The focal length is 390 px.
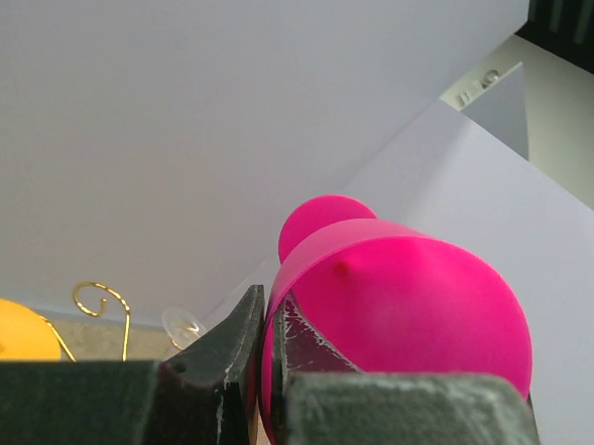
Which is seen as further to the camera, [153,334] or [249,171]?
[153,334]

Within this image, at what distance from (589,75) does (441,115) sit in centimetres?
174.7

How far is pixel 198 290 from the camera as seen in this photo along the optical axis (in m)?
1.013

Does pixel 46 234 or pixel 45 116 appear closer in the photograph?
pixel 45 116

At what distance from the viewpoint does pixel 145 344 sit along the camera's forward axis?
89.9 centimetres

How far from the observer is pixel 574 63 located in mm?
2181

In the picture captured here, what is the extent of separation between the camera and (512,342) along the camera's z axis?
13.5cm

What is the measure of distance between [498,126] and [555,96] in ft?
4.153

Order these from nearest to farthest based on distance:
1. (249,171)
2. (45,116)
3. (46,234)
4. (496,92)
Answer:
(45,116) → (46,234) → (249,171) → (496,92)

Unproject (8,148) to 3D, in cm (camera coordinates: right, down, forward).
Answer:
(-39.7, -10.2, 53.0)

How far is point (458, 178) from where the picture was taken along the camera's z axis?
929 mm

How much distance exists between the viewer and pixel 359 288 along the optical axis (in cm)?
18.2

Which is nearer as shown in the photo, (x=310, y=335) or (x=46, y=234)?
(x=310, y=335)

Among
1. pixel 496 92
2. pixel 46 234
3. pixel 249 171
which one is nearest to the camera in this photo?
pixel 46 234

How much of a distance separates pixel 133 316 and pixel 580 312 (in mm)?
964

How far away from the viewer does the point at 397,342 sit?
0.555ft

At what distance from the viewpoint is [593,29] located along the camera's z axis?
1996 millimetres

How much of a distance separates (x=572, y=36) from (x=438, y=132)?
5.823 feet

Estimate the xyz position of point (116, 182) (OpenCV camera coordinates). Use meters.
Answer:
(-0.307, -0.068, 0.662)

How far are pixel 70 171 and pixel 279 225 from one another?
52.3 centimetres

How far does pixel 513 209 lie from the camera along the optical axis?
2.814 feet

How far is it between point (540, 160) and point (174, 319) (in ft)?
7.342

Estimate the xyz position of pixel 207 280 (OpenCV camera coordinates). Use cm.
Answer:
(-23.1, 14.9, 100.5)
